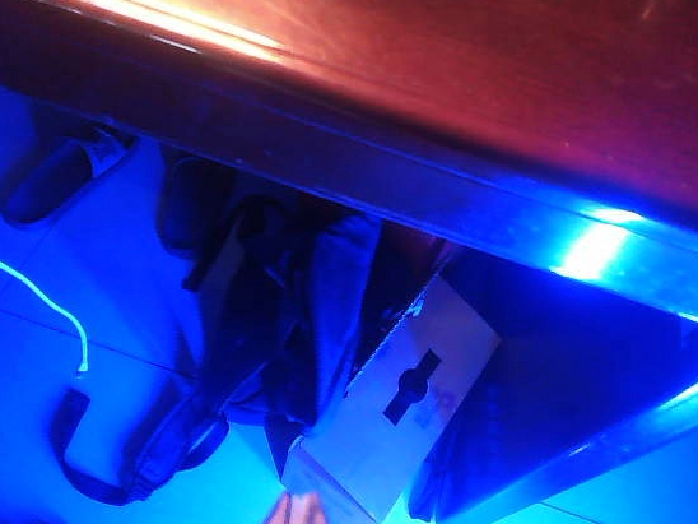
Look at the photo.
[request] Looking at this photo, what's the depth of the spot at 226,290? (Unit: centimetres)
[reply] 108.2 centimetres
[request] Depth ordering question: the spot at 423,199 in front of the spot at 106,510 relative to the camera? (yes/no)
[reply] Yes
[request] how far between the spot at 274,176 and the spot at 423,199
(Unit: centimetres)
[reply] 7.0 centimetres
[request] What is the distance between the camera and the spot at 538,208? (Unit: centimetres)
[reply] 23.5 centimetres
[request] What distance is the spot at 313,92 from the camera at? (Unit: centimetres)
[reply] 22.7 centimetres
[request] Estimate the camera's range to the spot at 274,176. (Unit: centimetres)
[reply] 26.8 centimetres
